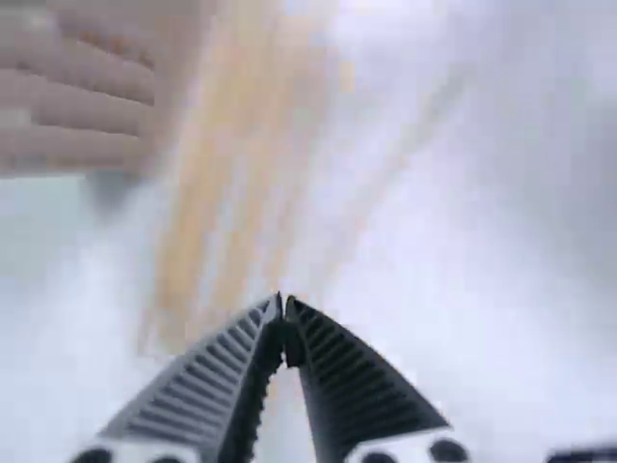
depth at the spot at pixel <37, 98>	150 millimeters
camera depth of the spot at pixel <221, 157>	233 millimeters
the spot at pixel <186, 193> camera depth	240 millimeters
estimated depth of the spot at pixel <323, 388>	95 millimeters
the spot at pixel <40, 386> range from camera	282 millimeters
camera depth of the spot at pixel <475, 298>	203 millimeters
